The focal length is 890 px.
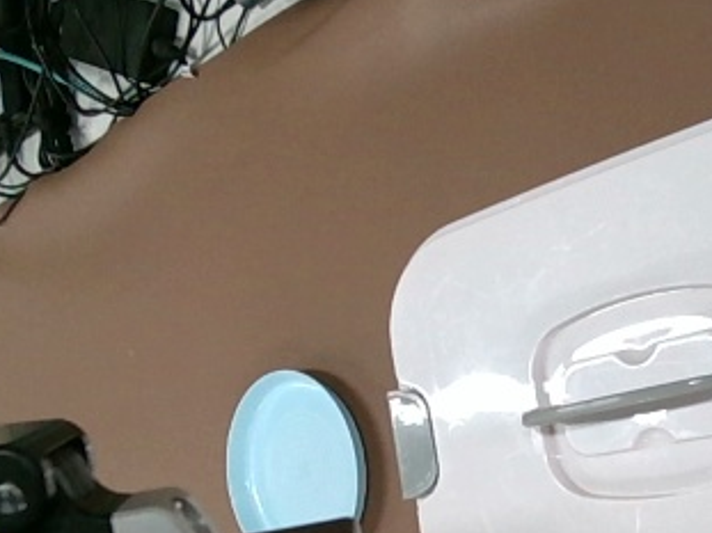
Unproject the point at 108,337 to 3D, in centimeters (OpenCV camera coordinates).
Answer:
(-28.3, 8.6, 108.2)

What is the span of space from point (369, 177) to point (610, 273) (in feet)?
1.23

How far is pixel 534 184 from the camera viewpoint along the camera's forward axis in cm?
65.4

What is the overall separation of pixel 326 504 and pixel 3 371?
66.7 cm

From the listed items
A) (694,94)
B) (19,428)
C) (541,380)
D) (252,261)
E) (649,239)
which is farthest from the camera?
(252,261)

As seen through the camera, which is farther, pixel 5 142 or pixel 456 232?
pixel 5 142

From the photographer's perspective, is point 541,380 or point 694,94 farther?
point 694,94

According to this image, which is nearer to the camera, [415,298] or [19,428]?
[19,428]

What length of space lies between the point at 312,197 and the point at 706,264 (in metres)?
0.49

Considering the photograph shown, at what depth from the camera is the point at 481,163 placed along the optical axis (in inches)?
27.21

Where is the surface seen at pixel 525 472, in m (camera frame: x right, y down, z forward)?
(0.090, 0.110, 0.458)

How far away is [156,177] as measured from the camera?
1.02 meters

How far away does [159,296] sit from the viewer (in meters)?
1.01

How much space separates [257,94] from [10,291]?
56.0 cm

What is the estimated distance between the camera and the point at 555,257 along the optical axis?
1.488ft

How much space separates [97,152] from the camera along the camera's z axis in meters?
1.11

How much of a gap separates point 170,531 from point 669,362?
1.102 ft

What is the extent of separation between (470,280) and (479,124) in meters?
0.24

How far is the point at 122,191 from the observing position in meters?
1.07

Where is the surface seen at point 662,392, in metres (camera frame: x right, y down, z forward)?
(0.144, 0.059, 0.399)

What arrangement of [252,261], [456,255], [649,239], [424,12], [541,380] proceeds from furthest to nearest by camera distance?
[252,261] > [424,12] > [456,255] > [541,380] > [649,239]

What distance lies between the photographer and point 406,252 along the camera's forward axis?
0.74 m

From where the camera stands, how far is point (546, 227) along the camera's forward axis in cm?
45.8
